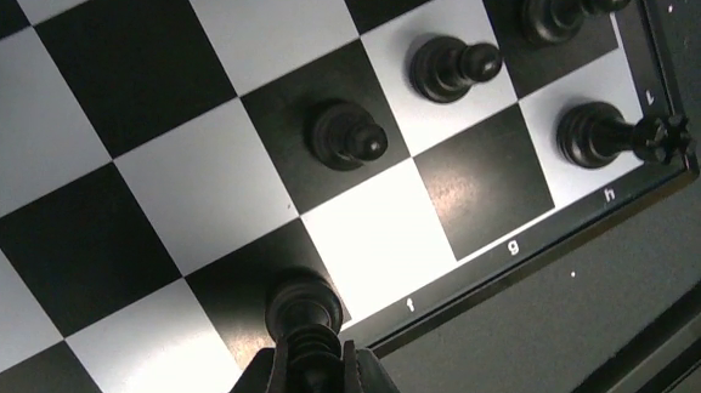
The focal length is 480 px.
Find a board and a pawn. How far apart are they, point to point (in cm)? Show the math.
Board: at (124, 183), depth ~ 10.7 cm
Pawn: at (557, 7), depth ~ 10.9 cm
Offset in the image plane ~ 10.7 cm
Depth offset = 10.9 - 10.7 = 0.2 cm
Distance = sqrt(offset in the image plane**2 + depth offset**2) = sqrt(10.7**2 + 0.2**2) = 10.7 cm
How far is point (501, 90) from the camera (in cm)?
12.0
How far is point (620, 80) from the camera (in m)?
0.126
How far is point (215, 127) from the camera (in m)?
0.109
